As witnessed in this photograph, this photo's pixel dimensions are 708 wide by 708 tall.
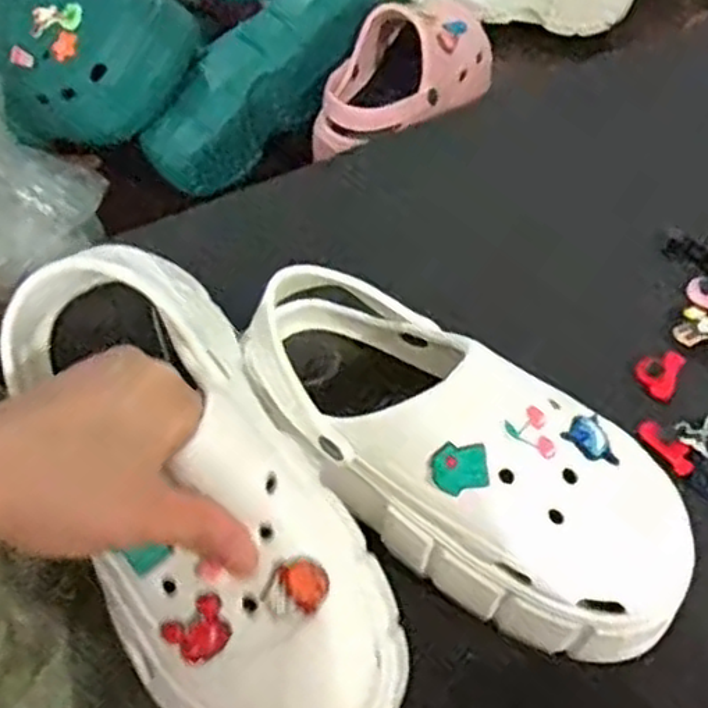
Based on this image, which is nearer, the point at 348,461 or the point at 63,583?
the point at 348,461

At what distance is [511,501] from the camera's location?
39.7cm

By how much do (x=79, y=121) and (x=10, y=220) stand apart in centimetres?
11.5

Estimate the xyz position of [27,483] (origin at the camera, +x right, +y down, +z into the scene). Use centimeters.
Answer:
(-11.4, 4.5, 30.8)

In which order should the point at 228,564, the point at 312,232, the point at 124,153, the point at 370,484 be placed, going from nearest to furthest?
the point at 228,564 → the point at 370,484 → the point at 124,153 → the point at 312,232

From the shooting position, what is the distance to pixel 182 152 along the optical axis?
0.759 metres

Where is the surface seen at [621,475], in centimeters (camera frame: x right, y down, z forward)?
(12.3, 5.6, 41.0)

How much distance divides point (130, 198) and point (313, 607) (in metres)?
0.519

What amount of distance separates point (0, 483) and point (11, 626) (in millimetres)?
305

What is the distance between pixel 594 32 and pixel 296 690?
821 mm

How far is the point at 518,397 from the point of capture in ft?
1.348

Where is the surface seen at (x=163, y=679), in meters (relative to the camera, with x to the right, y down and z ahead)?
(-0.081, 0.138, 0.375)

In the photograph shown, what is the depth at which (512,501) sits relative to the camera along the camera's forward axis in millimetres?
397

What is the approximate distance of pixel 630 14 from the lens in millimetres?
947

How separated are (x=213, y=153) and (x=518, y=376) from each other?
0.439 m

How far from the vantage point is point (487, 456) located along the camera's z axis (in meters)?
0.397

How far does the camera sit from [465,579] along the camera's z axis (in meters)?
0.418

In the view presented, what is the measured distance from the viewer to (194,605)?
0.366m

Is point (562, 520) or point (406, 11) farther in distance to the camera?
point (406, 11)

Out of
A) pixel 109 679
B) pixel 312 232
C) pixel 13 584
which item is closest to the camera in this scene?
pixel 13 584

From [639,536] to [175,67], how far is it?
53.8 cm

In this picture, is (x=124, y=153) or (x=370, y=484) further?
(x=124, y=153)

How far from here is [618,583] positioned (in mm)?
390
